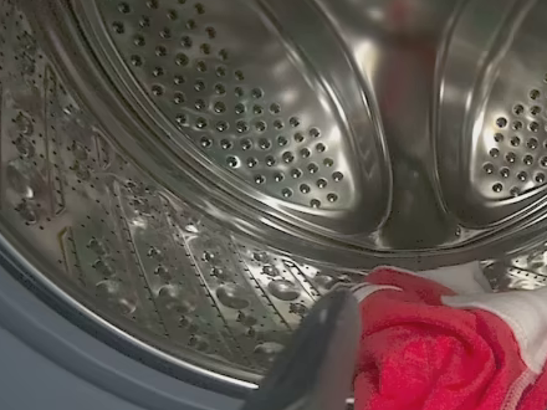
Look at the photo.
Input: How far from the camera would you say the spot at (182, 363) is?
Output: Around 28.8cm.
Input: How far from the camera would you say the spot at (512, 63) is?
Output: Around 42.7cm.
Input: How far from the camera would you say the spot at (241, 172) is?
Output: Around 50.9cm.
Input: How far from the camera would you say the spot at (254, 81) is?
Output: Around 49.4cm.
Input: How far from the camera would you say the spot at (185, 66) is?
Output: Around 48.2cm.
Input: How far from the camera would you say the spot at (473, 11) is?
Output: Around 42.2cm.
